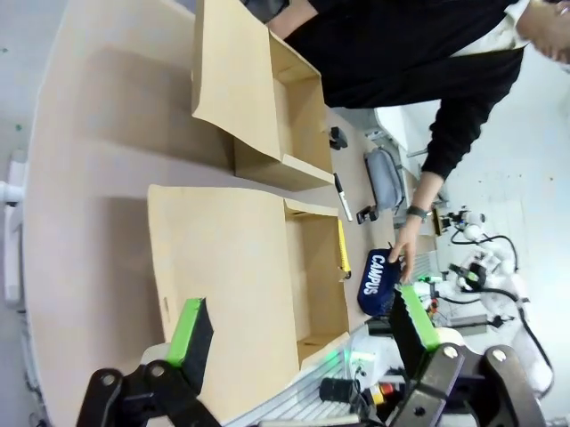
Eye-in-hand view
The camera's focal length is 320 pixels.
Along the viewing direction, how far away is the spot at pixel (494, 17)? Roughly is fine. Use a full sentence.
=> Along the camera's viewing axis, the spot at pixel (494, 17) is 0.50 metres out.
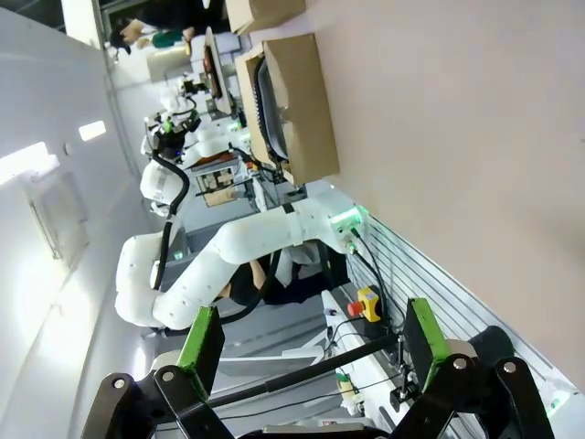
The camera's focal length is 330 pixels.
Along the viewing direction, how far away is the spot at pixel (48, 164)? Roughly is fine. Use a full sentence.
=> Along the camera's viewing axis, the spot at pixel (48, 164) is 2.46 metres out.
